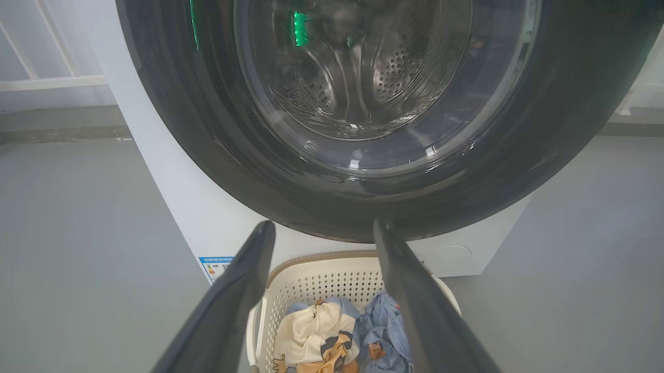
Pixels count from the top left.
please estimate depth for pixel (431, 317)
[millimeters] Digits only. 66
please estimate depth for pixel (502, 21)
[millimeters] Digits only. 259
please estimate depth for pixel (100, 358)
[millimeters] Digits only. 425
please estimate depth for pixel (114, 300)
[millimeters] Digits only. 512
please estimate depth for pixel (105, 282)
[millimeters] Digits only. 544
